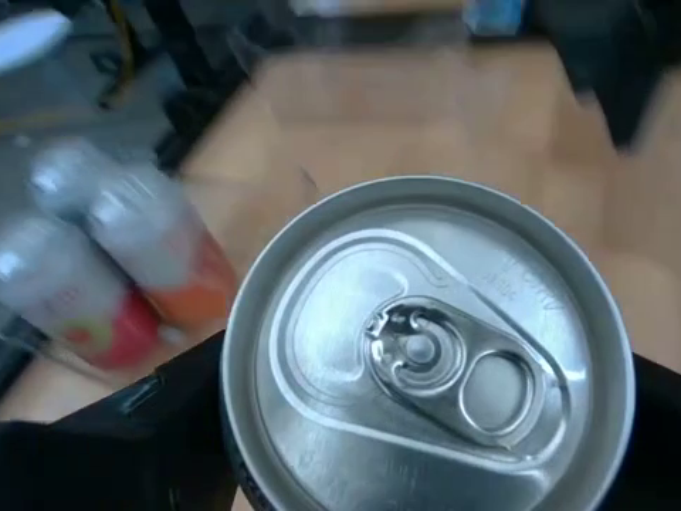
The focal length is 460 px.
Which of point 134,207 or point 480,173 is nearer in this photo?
point 134,207

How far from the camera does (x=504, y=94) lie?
1.601 ft

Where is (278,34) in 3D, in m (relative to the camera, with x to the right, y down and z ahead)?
(-0.083, -0.298, 0.621)

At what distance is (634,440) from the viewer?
70 millimetres

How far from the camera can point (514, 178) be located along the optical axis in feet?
1.344

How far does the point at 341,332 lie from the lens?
0.082m

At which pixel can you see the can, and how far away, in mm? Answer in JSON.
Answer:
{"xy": [426, 334], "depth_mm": 80}

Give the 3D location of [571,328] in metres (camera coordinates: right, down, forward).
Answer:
(0.041, 0.013, 0.081)

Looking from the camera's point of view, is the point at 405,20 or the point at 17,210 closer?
the point at 405,20

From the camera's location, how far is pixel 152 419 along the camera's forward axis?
61 millimetres

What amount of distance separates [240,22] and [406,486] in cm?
55.2

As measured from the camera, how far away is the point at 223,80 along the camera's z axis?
596 mm

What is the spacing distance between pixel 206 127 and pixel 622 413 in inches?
22.36

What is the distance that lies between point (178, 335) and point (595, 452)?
354mm

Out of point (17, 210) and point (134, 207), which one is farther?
point (17, 210)

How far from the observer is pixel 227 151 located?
0.532m

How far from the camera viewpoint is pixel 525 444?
0.072m

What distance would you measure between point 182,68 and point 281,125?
1.924m
